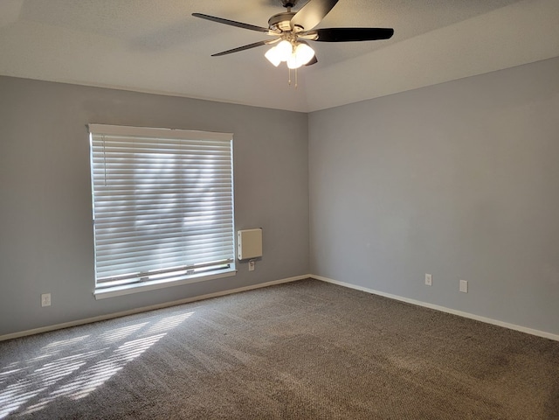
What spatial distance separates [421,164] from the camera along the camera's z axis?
4.27 metres

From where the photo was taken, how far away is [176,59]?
3.92 meters

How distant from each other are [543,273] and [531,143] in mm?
1144

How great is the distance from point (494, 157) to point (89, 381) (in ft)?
12.8

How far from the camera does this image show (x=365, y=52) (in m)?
4.07

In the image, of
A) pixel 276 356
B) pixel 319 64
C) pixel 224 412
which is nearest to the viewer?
pixel 224 412

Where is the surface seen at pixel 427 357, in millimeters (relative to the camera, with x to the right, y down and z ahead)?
(1162, 1155, 3031)

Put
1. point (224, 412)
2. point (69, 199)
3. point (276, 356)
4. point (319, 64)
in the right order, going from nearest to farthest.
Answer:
1. point (224, 412)
2. point (276, 356)
3. point (69, 199)
4. point (319, 64)

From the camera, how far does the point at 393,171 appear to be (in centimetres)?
455

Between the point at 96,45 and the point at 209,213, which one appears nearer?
the point at 96,45

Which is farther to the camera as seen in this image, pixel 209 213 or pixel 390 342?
pixel 209 213

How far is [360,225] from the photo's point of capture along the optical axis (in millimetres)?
4957

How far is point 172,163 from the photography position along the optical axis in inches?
172

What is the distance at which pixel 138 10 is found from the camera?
296cm

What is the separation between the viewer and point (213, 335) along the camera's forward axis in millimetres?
3527

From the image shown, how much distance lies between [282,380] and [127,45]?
3.17m

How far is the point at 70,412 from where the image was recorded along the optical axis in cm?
238

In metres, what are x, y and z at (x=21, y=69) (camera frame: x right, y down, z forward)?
(-2.27, -1.24, 3.40)

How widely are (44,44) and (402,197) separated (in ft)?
12.6

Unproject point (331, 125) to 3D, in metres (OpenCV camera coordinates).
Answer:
(0.71, -1.14, 5.24)

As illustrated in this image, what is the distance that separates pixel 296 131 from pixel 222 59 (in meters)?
1.66

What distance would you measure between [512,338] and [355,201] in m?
2.28

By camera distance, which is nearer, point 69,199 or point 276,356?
point 276,356
